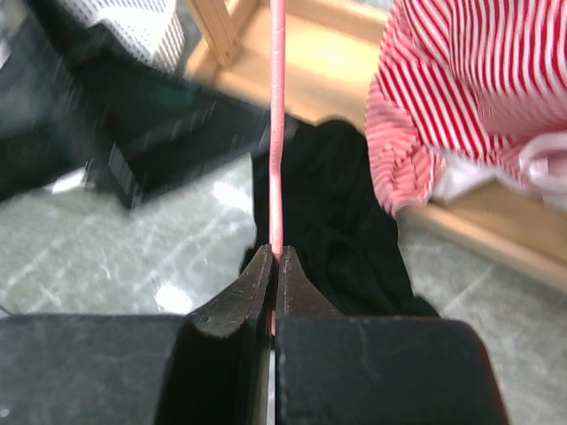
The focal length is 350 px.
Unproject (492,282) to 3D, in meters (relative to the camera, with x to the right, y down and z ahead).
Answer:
(0.244, 0.086, 0.417)

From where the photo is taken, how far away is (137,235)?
1.644 feet

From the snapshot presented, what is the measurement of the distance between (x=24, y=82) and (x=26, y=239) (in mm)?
479

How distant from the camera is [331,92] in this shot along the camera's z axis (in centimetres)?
50.0

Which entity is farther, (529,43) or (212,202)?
(212,202)

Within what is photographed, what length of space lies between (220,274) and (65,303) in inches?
9.26

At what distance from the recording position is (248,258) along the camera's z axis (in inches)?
17.87

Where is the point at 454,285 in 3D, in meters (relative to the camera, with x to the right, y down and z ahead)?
(0.201, 0.091, 0.422)

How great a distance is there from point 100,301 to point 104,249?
74 millimetres

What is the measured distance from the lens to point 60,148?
169 mm

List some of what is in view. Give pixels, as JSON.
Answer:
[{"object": "striped fabric", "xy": [469, 97]}]

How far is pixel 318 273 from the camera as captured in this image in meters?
0.412

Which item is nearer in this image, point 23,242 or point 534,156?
point 534,156

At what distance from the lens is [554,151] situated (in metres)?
0.205

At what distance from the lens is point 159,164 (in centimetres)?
14.8

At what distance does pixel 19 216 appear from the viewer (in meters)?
0.541

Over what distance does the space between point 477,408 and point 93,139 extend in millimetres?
155

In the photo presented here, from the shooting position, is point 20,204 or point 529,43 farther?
point 20,204
